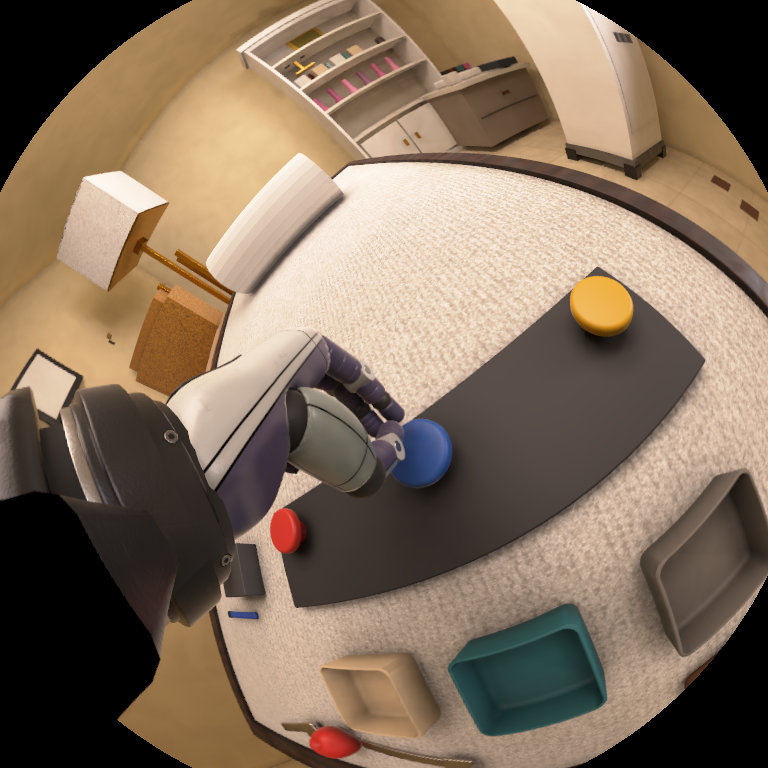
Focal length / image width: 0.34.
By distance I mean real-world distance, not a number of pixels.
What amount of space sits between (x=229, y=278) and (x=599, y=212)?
3.267 ft

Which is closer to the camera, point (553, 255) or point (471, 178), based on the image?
point (553, 255)

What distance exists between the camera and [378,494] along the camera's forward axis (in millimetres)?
214

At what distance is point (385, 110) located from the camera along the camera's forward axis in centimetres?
170.8

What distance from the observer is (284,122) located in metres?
1.602

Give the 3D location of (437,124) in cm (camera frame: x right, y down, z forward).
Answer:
(55.9, -271.1, 168.4)

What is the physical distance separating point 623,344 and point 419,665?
1.020 ft

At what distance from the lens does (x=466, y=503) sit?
0.168 metres

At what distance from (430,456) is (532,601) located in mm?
139

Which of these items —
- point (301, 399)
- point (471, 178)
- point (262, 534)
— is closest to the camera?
point (301, 399)

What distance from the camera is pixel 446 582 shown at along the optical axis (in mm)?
158

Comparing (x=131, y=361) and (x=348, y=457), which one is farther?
(x=131, y=361)

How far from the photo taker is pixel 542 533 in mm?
135

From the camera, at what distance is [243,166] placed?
1822mm

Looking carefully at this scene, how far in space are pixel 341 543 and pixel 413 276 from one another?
0.327 m

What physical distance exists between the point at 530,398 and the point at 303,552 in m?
0.273

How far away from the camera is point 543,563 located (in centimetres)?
12.5

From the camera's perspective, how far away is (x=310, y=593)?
207 millimetres

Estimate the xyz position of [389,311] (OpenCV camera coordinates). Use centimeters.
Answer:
(0.7, -9.3, 32.4)

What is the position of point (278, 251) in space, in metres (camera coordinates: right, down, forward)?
(-0.375, -0.471, 0.784)

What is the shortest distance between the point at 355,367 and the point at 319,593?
239 millimetres

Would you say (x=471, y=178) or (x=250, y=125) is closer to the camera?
(x=471, y=178)

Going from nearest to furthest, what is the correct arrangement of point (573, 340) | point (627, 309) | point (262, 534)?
point (627, 309), point (573, 340), point (262, 534)
